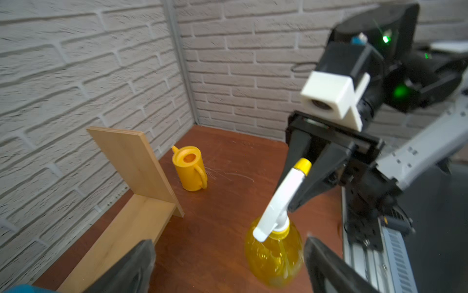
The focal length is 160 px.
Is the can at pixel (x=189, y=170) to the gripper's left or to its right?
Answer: left
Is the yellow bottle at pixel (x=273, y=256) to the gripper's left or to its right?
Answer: right
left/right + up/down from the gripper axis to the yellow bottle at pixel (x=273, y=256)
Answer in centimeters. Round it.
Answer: right 5 centimeters, then down 9 centimeters
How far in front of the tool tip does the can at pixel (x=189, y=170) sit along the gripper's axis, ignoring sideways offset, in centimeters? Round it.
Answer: about 38 centimeters
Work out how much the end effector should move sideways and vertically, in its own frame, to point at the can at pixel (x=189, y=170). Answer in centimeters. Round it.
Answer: left 13 centimeters, then down 20 centimeters
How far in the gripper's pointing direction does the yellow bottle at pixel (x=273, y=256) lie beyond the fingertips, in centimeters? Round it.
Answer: about 5 centimeters
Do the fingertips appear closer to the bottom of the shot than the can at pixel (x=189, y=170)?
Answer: yes
